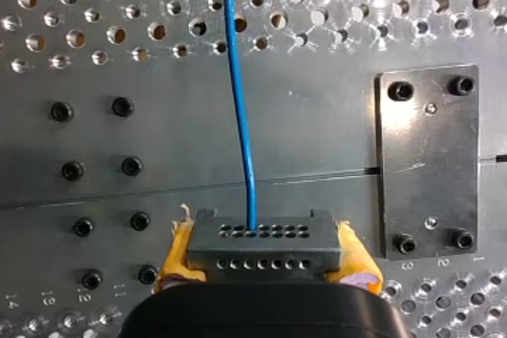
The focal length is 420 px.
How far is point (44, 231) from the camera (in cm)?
22.8
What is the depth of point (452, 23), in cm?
21.2
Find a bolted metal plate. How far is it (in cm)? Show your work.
Pixel: (428, 162)
Edge pixels: (427, 68), (427, 257)
Size in the image = 257 - 68 = 189 px
True size ≈ 10.0 cm
Depth = focal length * true size / size in the image = 420 * 10.0 / 189 = 22.2 cm
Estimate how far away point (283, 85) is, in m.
0.22
